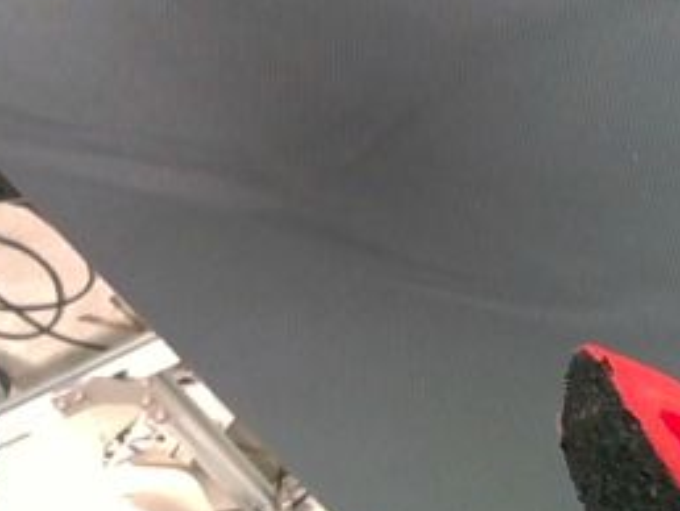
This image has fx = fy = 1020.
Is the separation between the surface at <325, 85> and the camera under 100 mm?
no
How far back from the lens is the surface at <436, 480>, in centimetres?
around 32.7 cm
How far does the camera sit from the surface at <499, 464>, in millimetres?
around 322 mm
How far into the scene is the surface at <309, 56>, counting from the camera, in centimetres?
around 24.7 cm
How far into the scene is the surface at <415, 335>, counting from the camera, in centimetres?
around 29.5 cm
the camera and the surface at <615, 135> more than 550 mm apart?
no
